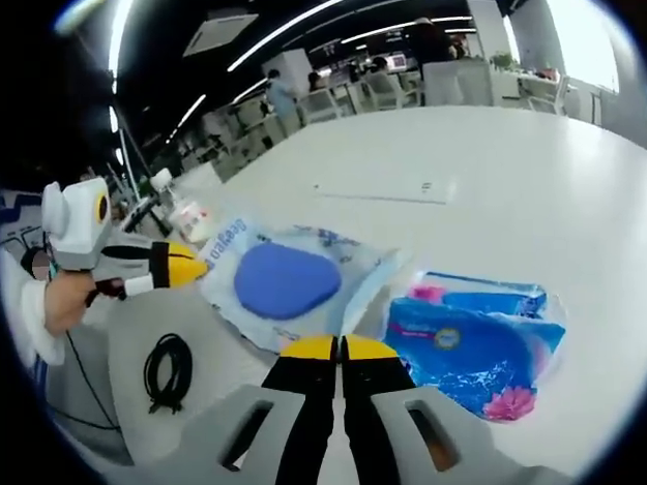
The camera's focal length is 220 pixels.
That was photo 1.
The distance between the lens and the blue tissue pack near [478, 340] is 10.8 cm.
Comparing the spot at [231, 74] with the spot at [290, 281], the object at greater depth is the spot at [231, 74].
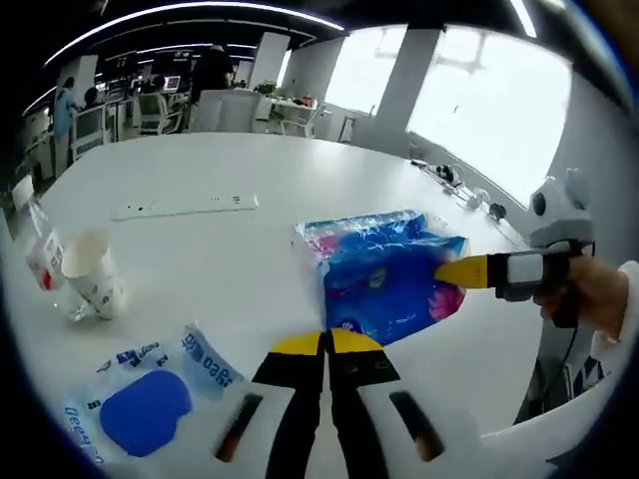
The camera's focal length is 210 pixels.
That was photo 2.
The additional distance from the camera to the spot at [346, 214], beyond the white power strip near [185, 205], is 12.5 cm.
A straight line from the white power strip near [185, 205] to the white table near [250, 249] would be 17.0 cm long.
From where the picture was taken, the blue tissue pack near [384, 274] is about 14.1 cm away.
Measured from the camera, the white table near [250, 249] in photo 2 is 28.8 cm away.
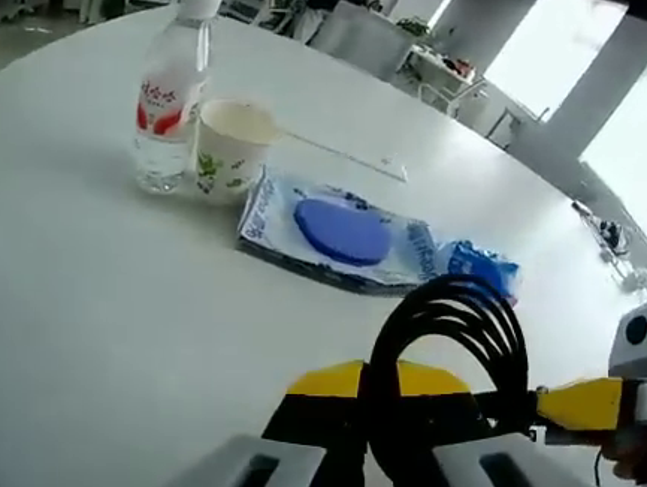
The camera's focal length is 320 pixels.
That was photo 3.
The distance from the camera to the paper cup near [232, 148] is 23.3 cm.
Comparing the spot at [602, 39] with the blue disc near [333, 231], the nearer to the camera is the blue disc near [333, 231].
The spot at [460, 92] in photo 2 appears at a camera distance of 156.5 cm.
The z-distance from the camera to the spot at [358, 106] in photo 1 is 288.0 cm.
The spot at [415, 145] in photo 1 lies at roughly 39.3 cm from the camera.
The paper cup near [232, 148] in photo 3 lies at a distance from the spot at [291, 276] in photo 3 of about 11.7 cm.
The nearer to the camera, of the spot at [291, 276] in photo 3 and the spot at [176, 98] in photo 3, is the spot at [176, 98] in photo 3.
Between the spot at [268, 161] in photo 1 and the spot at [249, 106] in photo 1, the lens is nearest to the spot at [268, 161] in photo 1.
